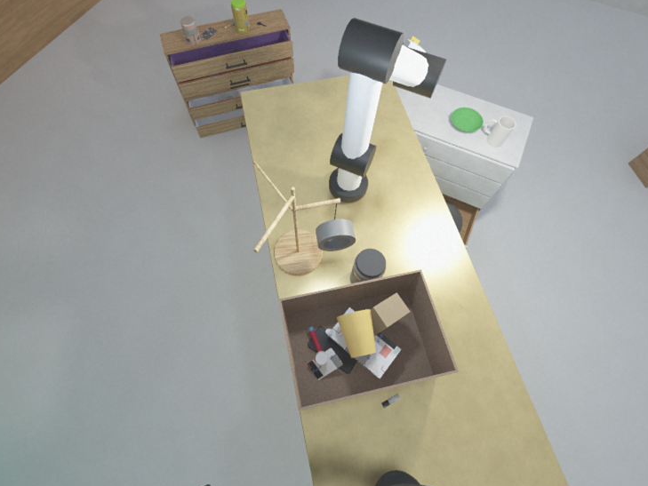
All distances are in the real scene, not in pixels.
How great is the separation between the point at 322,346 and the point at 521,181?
1.80 m

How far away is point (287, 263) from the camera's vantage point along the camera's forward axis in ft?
3.69

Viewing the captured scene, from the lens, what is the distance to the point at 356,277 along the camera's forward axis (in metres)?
1.02

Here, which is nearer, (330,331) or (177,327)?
(330,331)

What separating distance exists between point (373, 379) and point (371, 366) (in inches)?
2.89

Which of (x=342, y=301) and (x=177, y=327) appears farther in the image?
(x=177, y=327)

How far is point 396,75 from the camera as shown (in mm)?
851

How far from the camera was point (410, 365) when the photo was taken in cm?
102.3

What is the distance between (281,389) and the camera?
1.69 m

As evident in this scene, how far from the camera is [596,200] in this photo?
2.17 m

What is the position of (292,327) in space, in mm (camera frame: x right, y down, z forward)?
(-92, 245, 1056)

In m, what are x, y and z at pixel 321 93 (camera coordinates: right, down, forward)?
(-0.010, -0.592, 1.436)

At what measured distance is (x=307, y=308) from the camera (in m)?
1.05

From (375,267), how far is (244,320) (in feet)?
3.42

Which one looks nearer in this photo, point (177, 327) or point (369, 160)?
point (369, 160)

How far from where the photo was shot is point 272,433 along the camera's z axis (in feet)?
5.32

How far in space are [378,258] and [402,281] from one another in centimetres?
9.4
